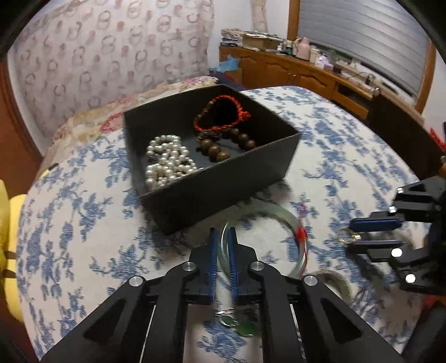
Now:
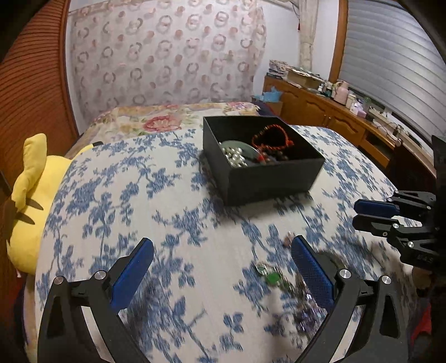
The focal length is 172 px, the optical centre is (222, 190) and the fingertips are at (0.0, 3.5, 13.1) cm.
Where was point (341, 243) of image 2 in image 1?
[338, 246]
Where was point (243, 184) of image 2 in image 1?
[178, 202]
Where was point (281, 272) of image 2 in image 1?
[255, 316]
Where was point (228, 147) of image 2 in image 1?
[158, 144]
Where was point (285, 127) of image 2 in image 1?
[236, 96]
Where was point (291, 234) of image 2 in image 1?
[264, 255]
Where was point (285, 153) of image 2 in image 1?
[242, 130]
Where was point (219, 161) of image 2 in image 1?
[136, 178]
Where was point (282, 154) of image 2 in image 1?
[238, 132]
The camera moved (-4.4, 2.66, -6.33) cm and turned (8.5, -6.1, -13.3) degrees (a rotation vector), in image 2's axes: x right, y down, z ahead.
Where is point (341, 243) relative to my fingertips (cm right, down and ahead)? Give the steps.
In image 1: (338, 246)
Lens distortion: large, but it has little effect on this depth
With the camera's turn undone = (338, 246) rotated by (-8.5, 6.1, 13.3) degrees = (355, 315)
Parallax in y = 315 - 243 = 72 px
Pixels from centre = 315 - 190 = 125 px
Depth = (focal length * move down - pixels from centre * move ahead) / parallax = (172 * 2.66 - 125 * (-6.33)) / 72 = (457.52 - (-791.25)) / 72 = 1248.77 / 72 = 17.3 cm
Right of the camera ~ 15.0 cm
Down from the camera ~ 6.8 cm
From the fingertips = (right, down, depth) - fingertips = (15.0, 6.8, 17.3) - (0.0, 3.5, 13.1) = (15.0, 3.3, 4.2) cm
Between the fingers? no
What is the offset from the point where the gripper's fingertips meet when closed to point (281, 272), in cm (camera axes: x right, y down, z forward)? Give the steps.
In image 1: (255, 316)
Lens distortion: too large to triangulate
Estimated depth ~ 14.0 cm
Right of the camera ~ 5.4 cm
Down from the camera ~ 7.6 cm
From the fingertips = (right, down, depth) - fingertips = (5.4, 7.6, 14.0) - (0.0, 3.5, 13.1) = (5.4, 4.1, 0.9) cm
Between the fingers? no
